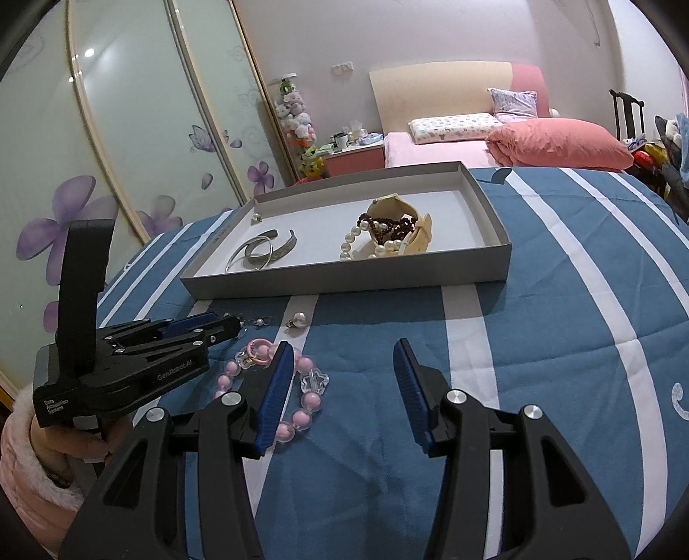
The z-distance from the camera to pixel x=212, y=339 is 17.5 cm.
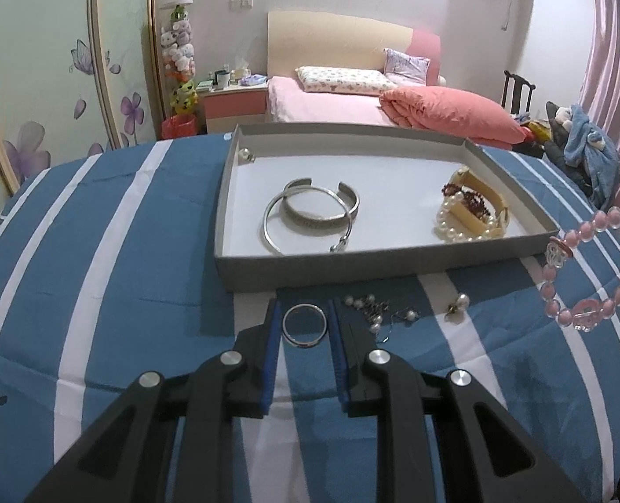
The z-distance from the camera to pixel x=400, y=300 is 17.4 cm.
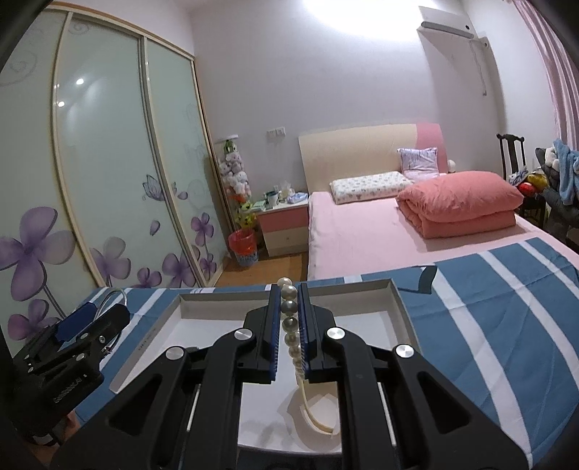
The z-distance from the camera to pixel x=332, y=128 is 188.8 cm.
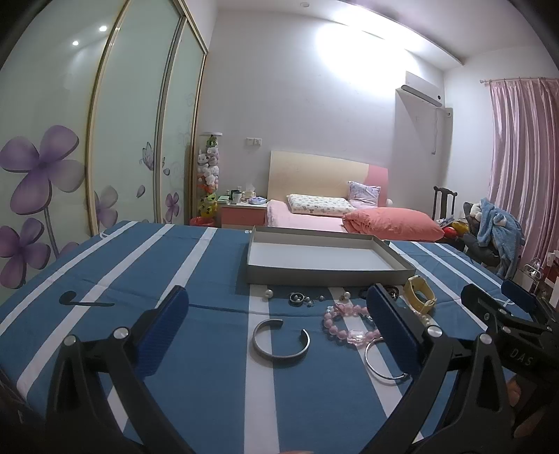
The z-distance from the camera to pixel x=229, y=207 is 207.1 cm.
